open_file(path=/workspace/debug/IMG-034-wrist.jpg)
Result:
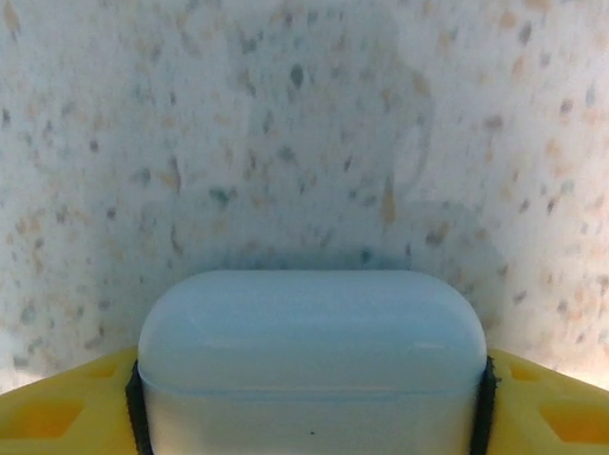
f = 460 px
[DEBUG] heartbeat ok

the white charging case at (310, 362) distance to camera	7.0 centimetres.
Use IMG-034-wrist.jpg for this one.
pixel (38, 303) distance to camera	9.3 centimetres.
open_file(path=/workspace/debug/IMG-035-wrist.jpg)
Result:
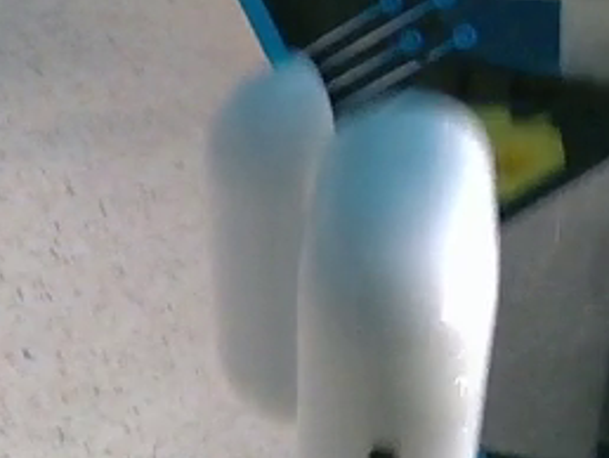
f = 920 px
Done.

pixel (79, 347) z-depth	40.9 centimetres.
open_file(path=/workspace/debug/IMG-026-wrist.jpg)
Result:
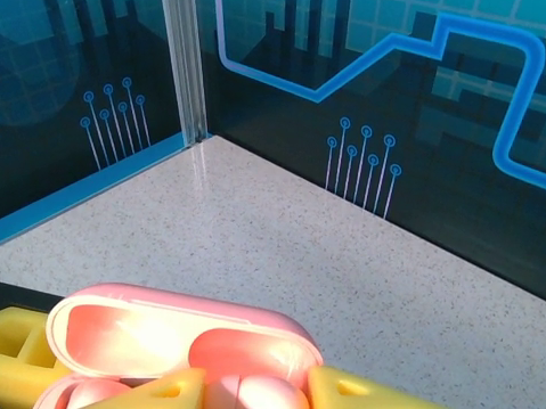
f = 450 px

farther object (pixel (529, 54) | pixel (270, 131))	Pixel (270, 131).
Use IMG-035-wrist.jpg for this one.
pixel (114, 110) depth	51.6 centimetres.
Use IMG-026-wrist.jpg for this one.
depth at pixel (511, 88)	49.0 centimetres.
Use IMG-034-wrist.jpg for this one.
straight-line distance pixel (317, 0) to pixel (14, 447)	7.9 centimetres.
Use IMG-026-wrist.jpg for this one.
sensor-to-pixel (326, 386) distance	7.8 centimetres.
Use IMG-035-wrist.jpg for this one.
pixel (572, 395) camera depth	16.3 centimetres.
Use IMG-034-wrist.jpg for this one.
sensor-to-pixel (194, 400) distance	7.2 centimetres.
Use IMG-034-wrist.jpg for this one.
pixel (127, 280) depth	9.1 centimetres.
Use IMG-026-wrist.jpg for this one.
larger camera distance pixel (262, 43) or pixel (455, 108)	Pixel (262, 43).
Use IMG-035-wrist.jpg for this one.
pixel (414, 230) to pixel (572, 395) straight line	8.1 centimetres.
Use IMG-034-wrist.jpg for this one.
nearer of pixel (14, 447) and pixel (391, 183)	Pixel (14, 447).
